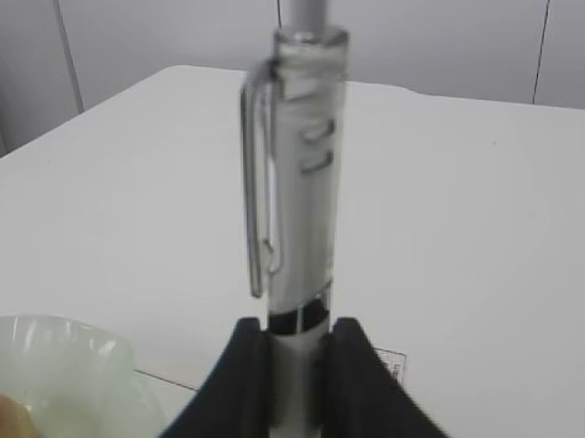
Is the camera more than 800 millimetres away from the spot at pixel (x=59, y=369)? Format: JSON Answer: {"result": false}
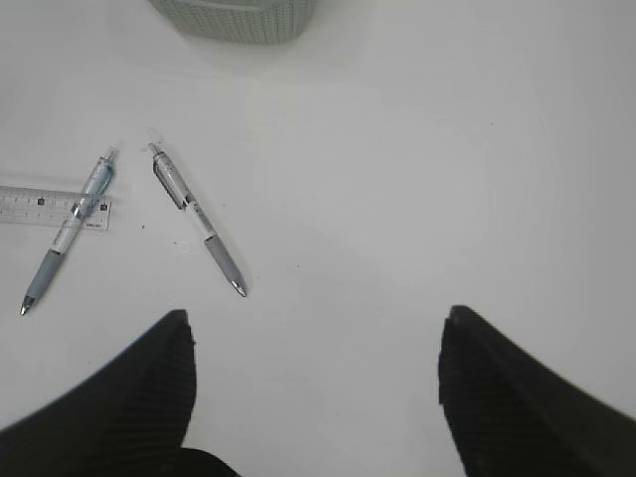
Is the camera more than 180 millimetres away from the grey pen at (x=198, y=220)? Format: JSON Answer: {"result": true}
